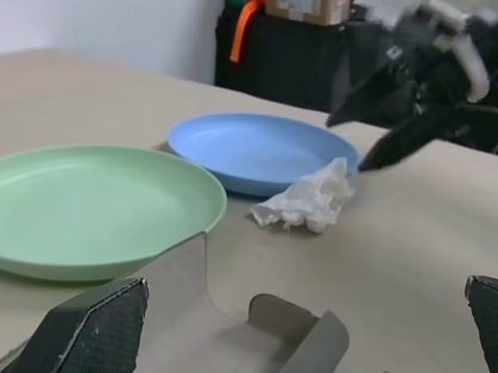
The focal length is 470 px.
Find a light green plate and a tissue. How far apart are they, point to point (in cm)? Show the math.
Light green plate: at (57, 213), depth ≈ 33.1 cm
Tissue: at (313, 201), depth ≈ 36.3 cm
Offset in the image plane ≈ 18.4 cm
Depth offset = 36.3 − 33.1 = 3.2 cm
Total distance = √(offset in the image plane² + depth offset²) = √(18.4² + 3.2²) = 18.7 cm
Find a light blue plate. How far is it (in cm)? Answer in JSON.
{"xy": [258, 156], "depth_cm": 49.4}
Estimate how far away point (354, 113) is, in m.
0.434
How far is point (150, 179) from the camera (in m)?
0.385
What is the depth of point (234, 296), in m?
0.287
